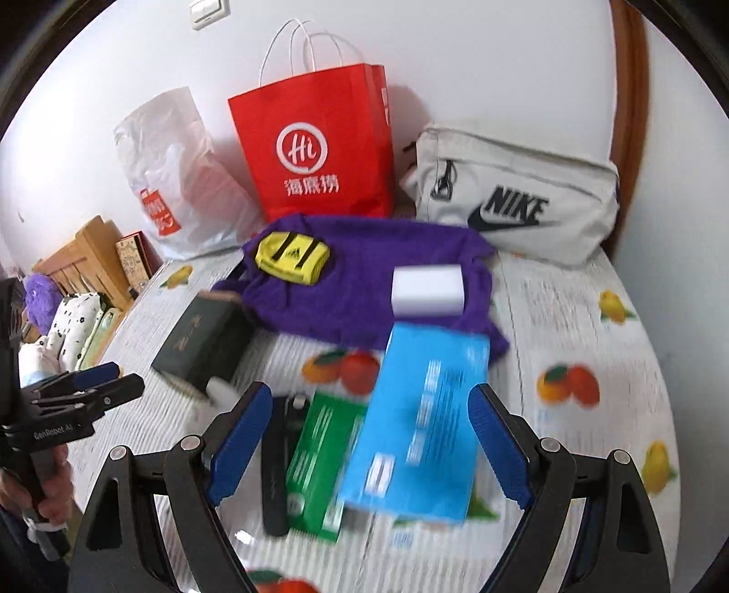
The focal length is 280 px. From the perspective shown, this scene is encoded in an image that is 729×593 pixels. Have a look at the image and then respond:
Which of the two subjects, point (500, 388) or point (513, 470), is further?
point (500, 388)

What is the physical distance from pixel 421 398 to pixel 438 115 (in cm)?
47.0

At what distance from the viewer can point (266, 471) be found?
0.180m

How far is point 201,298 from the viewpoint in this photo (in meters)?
0.299

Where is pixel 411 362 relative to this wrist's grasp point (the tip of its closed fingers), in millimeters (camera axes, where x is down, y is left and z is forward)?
(5, -31, 88)

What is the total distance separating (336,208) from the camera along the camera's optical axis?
0.434 metres

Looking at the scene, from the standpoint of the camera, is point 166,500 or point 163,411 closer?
point 166,500

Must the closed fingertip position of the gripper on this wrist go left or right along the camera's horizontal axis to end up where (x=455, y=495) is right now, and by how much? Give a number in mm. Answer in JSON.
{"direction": "right", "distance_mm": 54}

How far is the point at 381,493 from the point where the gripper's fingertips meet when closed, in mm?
85

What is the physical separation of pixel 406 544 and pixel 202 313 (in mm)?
309

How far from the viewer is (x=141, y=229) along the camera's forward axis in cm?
64.7

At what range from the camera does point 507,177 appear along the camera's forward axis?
12.75 inches

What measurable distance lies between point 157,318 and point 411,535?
48.3cm

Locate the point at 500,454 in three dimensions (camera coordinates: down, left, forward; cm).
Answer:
(4.8, -4.4, 7.8)

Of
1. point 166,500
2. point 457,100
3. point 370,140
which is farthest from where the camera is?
point 457,100

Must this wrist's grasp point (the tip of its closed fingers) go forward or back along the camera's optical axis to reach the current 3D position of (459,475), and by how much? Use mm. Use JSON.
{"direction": "forward", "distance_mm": 24}

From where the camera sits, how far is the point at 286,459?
0.196m

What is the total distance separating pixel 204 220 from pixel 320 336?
1.025 feet

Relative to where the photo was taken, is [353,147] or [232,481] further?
[353,147]

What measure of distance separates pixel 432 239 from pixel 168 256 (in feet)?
1.766

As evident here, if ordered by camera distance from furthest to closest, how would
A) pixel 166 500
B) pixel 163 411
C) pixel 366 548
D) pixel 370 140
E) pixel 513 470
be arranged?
pixel 370 140 → pixel 163 411 → pixel 166 500 → pixel 366 548 → pixel 513 470

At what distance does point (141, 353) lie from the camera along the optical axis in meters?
0.331

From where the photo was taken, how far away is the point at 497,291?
0.335 meters

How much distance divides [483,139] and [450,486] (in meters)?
0.412

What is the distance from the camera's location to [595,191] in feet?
0.934

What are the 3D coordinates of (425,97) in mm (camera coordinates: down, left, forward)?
(-373, -97, 382)

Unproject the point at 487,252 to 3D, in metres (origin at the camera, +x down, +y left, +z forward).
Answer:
(-0.076, -0.154, 0.340)
